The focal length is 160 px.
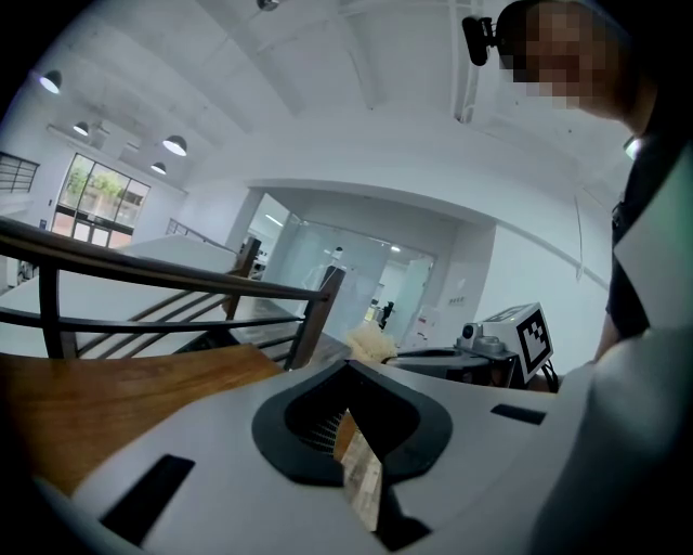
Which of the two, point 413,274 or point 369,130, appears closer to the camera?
point 369,130

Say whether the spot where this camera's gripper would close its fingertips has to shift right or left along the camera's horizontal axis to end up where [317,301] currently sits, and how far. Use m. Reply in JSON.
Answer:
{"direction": "left", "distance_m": 0.242}

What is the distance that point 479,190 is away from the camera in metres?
1.12

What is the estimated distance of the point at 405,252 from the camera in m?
3.79

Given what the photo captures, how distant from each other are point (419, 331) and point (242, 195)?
13.023ft

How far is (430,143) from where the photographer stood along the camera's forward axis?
133.5 centimetres

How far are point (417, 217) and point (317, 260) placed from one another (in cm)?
244.7

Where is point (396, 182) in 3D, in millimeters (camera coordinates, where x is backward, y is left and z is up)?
(-1396, -505, 927)

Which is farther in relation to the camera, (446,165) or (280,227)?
(280,227)

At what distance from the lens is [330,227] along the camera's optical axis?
3882 millimetres

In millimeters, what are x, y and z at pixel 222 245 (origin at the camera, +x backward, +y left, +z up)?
(-2596, 2266, 621)

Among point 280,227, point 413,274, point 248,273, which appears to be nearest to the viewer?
point 248,273

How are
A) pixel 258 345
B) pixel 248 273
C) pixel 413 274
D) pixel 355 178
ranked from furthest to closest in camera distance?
1. pixel 413 274
2. pixel 248 273
3. pixel 355 178
4. pixel 258 345

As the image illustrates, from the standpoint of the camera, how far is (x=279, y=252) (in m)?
3.94

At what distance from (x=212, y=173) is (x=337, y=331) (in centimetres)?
490.9

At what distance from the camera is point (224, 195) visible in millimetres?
2892

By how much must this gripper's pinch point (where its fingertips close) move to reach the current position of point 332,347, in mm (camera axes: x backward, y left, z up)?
(-2825, 222, -1242)

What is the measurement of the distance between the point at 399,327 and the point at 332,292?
231.5 centimetres

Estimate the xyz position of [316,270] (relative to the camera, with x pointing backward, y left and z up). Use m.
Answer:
(-3.837, 0.657, 0.200)

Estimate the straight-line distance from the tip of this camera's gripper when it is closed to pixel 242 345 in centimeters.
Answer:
77.6

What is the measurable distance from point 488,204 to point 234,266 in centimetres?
303.9

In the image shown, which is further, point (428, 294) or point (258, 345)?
point (428, 294)

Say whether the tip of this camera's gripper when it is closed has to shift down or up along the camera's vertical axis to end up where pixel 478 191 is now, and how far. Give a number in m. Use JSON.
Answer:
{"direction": "up", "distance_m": 0.843}

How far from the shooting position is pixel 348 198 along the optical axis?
137.02 inches

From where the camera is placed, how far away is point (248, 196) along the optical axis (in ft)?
8.74

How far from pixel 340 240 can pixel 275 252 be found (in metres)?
1.64

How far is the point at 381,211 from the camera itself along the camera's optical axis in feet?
11.12
